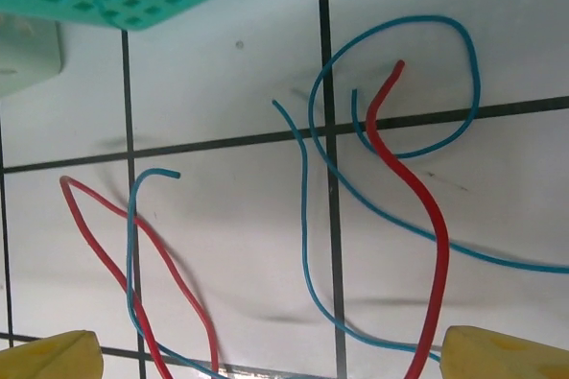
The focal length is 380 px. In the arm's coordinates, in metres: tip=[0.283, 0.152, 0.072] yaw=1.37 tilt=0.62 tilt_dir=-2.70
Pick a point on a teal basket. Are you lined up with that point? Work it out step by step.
Teal basket: at (130, 2)
Spot straight below the gripper: (330, 297)
Error right in the picture ≈ -0.063 m
Error up in the picture ≈ 0.114 m
Picture right, in the arm's axes = (cos(yaw), sin(yaw)) = (cos(1.37), sin(1.37)) = (0.199, 0.980)
Picture up, in the arm's axes = (-sin(yaw), cos(yaw)) = (-0.980, 0.199)
Move = error right * picture right + error up * picture up = -0.063 * (0.199, 0.980) + 0.114 * (-0.980, 0.199) = (-0.124, -0.039) m
Goal = tip + move = (0.283, 0.152) + (-0.124, -0.039) = (0.159, 0.113) m
Length of the move = sqrt((-0.124)^2 + (-0.039)^2) = 0.130 m
Lined up (within 0.02 m)? 0.130 >= 0.02, so no
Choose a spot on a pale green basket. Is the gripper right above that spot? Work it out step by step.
Pale green basket: at (7, 53)
Spot straight below the gripper: (330, 297)
Error right in the picture ≈ -0.137 m
Error up in the picture ≈ 0.110 m
Picture right, in the arm's axes = (cos(yaw), sin(yaw)) = (cos(1.37), sin(1.37)) = (0.199, 0.980)
Picture up, in the arm's axes = (-sin(yaw), cos(yaw)) = (-0.980, 0.199)
Move = error right * picture right + error up * picture up = -0.137 * (0.199, 0.980) + 0.110 * (-0.980, 0.199) = (-0.135, -0.112) m
Goal = tip + move = (0.283, 0.152) + (-0.135, -0.112) = (0.148, 0.040) m
Length of the move = sqrt((-0.135)^2 + (-0.112)^2) = 0.175 m
Lined up (within 0.02 m)? 0.175 >= 0.02, so no
